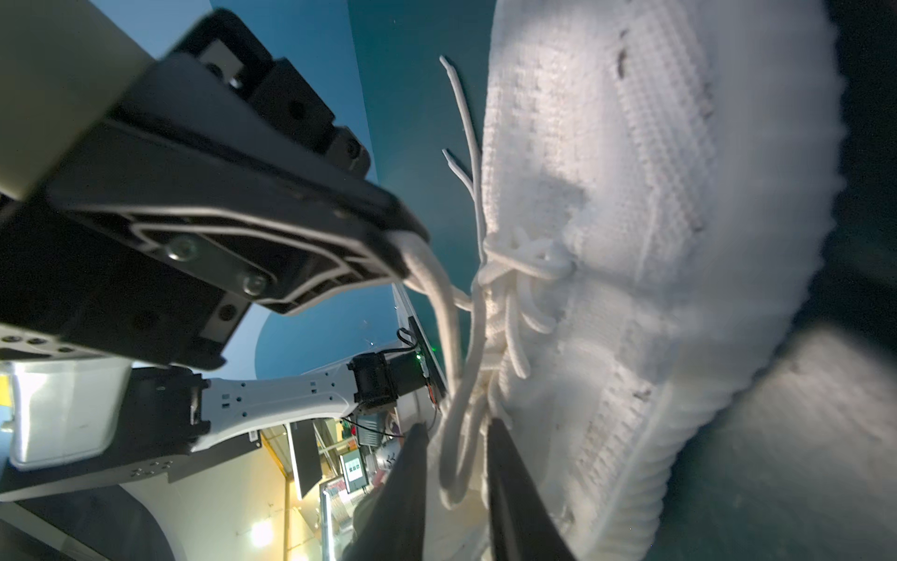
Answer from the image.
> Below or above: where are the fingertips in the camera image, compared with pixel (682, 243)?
below
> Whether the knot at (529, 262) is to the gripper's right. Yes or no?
yes
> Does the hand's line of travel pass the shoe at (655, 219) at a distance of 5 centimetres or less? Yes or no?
no
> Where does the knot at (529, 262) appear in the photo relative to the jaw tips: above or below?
above
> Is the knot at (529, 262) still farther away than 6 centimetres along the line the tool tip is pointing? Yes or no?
no
